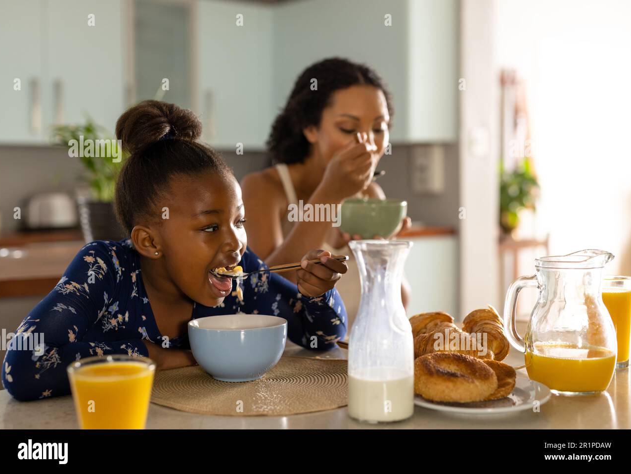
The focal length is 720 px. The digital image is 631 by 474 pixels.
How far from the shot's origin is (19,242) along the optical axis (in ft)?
11.9

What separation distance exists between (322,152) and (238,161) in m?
2.62

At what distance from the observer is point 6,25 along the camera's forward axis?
362 cm

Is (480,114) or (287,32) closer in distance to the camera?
(480,114)

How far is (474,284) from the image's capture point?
368cm

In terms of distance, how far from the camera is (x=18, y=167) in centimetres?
411

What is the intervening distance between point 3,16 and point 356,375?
3441mm

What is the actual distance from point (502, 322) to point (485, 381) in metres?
0.35

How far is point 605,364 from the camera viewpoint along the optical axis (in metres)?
0.95

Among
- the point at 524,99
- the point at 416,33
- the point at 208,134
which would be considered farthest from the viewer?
the point at 524,99

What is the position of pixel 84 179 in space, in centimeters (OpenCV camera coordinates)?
(-89, -22, 276)

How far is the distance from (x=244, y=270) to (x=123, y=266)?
27 centimetres

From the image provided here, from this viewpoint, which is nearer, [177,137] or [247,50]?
[177,137]

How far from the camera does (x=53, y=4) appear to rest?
12.3 feet

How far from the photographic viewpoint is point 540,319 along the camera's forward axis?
98 centimetres

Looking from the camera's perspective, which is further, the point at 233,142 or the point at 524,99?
the point at 524,99

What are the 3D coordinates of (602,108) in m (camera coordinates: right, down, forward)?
(2.39, -1.07, 5.96)

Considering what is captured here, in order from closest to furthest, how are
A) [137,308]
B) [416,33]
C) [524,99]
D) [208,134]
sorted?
[137,308] < [416,33] < [208,134] < [524,99]

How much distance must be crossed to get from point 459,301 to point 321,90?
1838mm

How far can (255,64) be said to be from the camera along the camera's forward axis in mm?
4378

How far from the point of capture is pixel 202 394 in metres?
1.00

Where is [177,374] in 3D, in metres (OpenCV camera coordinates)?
(-0.22, 0.21, 1.12)

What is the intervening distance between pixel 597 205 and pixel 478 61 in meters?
2.91
